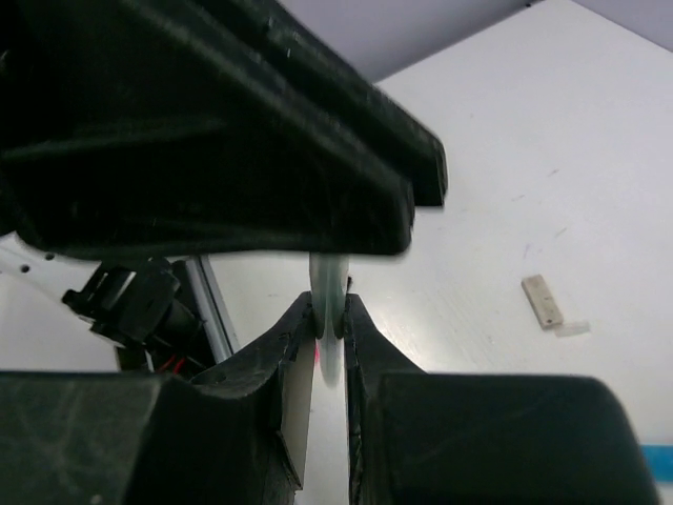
For this photo, is the pale pen near 331,284 or the surface at 582,167 closer to the camera?
The pale pen near 331,284.

Please compute the straight-line distance between the pale pen near 331,284 and the surface at 454,117.
528 mm.

which one closer to camera, the surface at 308,208 or the surface at 454,117?
The surface at 308,208.

From the camera's point of view, which is nearer: the surface at 125,304 or the surface at 149,149?
The surface at 149,149.

Estimate the distance from the camera to the surface at 327,95.
74 mm.

